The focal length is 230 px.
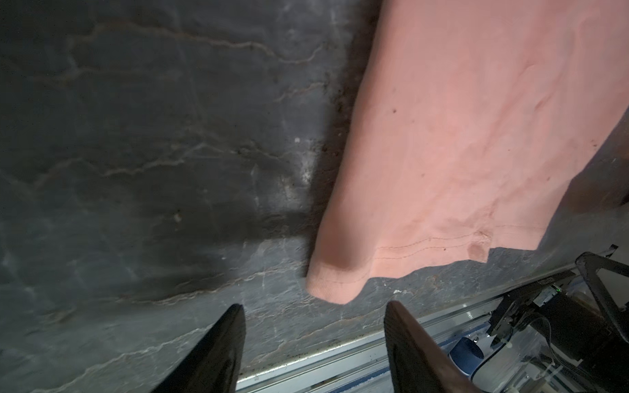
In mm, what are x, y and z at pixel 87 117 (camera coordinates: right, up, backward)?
(-63, 21, -64)

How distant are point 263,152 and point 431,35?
0.242 feet

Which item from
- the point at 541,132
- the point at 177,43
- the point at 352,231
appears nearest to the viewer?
the point at 177,43

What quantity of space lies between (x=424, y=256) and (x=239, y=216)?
11.9cm

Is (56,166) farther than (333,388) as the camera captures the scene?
No

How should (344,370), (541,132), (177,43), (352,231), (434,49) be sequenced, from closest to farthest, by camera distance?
1. (177,43)
2. (434,49)
3. (352,231)
4. (541,132)
5. (344,370)

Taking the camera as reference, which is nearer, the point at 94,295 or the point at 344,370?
the point at 94,295

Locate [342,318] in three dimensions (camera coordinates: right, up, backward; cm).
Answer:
(1.9, -7.8, -15.9)

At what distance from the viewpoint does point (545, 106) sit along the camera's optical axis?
13.0cm

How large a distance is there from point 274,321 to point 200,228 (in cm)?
7.3

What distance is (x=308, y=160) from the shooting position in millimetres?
96

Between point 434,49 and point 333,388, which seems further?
point 333,388

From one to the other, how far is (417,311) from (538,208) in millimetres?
128

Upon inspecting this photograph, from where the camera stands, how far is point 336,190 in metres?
0.104

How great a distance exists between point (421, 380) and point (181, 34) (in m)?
0.116

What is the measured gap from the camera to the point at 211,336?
0.075m

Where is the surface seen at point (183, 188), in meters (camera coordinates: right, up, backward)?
(-0.047, 0.003, -0.082)

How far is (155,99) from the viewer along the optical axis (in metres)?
0.068

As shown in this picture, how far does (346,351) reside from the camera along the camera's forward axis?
0.596ft

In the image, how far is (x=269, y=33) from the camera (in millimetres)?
71

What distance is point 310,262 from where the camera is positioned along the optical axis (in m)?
0.122

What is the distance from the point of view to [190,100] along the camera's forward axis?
71mm

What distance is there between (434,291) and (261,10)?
8.72 inches
